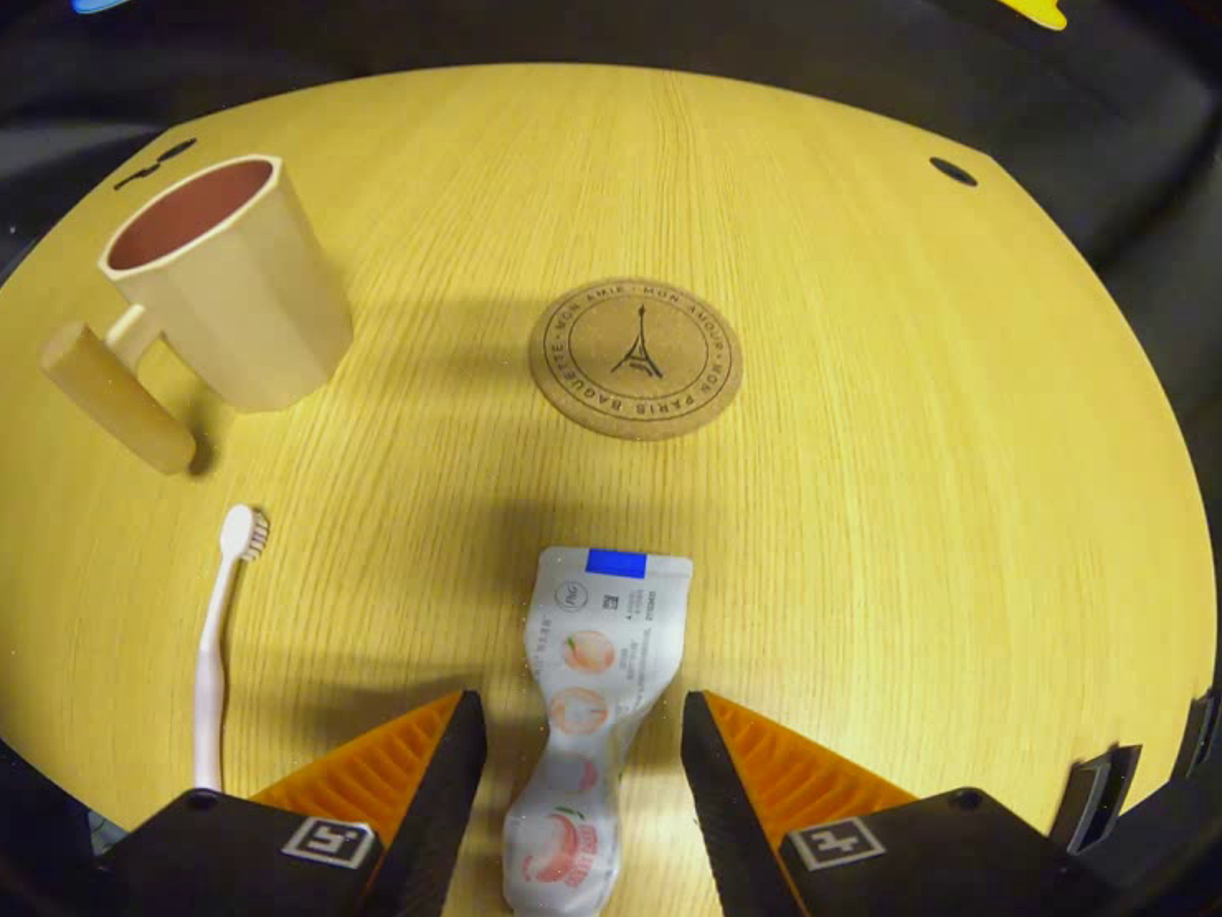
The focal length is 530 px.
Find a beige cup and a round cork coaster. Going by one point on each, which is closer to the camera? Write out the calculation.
Beige cup: pixel (215, 266), depth ~ 14.4 cm
Round cork coaster: pixel (634, 349), depth ~ 24.2 cm
Compare the depths: 14.4 < 24.2
Answer: beige cup
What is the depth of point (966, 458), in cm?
21.4
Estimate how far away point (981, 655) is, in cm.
16.7
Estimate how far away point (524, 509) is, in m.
0.206
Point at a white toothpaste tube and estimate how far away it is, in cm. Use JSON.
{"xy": [568, 836], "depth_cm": 11.2}
